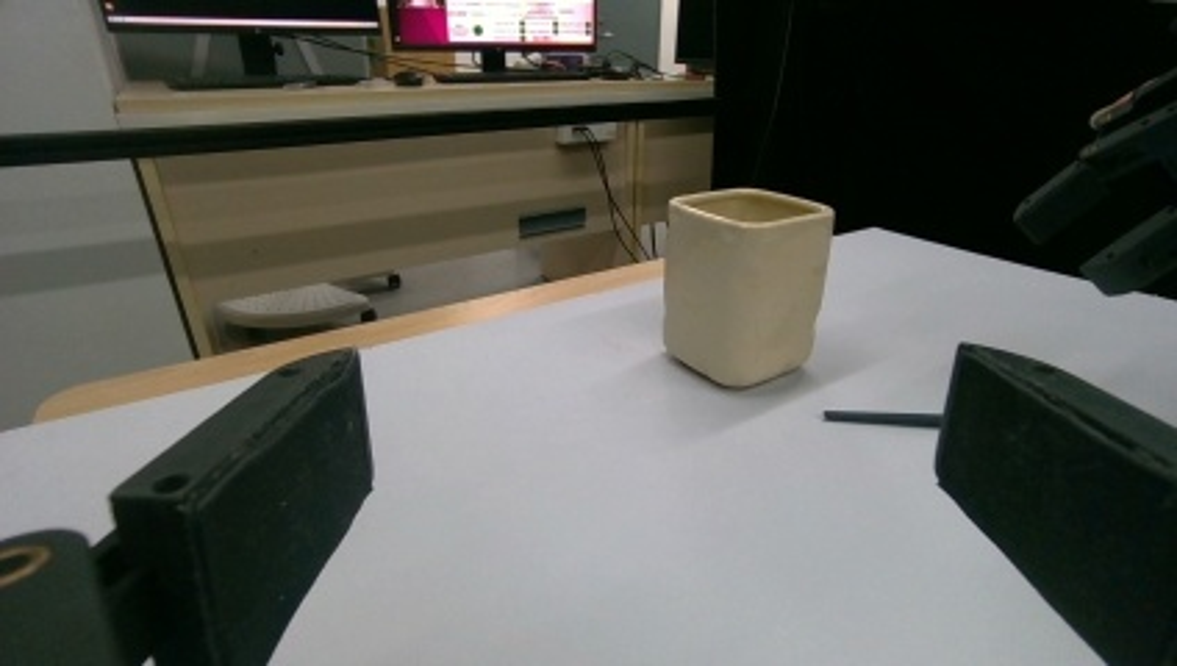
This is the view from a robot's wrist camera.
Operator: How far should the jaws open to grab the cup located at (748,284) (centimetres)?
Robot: 9.7 centimetres
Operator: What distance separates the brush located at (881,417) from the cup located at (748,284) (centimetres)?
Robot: 10.8 centimetres
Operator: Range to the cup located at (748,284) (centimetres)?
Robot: 34.1 centimetres
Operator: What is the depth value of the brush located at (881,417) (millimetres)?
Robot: 343 millimetres
